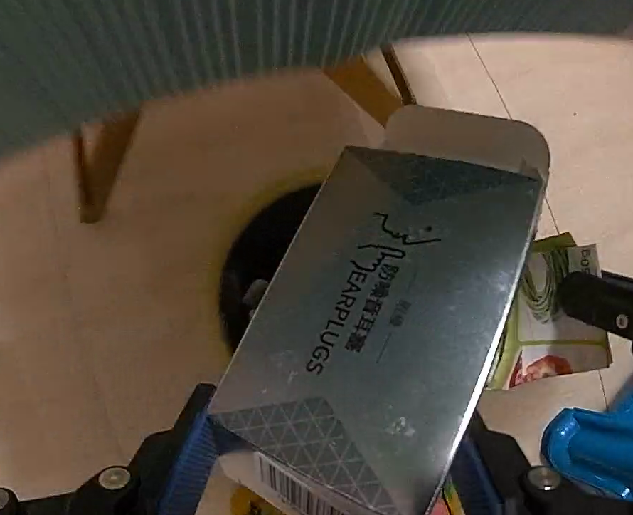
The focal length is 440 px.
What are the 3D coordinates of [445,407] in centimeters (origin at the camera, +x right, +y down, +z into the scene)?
(3.2, 3.7, 10.1)

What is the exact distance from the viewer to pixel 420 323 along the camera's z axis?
0.379 feet

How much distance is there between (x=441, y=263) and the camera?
12.1 cm

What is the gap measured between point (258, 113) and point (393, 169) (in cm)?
57.2

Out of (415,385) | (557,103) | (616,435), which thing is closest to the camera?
(415,385)

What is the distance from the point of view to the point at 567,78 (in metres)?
0.715

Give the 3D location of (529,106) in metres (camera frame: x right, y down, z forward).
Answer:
(0.380, -0.277, 0.690)

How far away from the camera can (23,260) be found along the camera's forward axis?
1.971 feet

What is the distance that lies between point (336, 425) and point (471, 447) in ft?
0.115

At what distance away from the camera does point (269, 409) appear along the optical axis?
11.4 centimetres

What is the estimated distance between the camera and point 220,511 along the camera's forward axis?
55.5 cm

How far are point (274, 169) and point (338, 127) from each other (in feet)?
0.404

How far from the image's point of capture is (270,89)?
0.679 m

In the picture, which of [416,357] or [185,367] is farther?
[185,367]

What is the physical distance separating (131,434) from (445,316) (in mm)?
605

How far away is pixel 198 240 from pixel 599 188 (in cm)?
69.8

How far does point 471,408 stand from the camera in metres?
0.098

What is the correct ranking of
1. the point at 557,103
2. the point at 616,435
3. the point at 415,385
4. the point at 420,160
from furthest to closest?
the point at 557,103
the point at 616,435
the point at 420,160
the point at 415,385

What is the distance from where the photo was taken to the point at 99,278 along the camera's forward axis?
0.604 meters

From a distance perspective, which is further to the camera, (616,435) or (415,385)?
(616,435)

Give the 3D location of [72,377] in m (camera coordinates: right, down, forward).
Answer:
(-0.378, 0.179, 0.579)
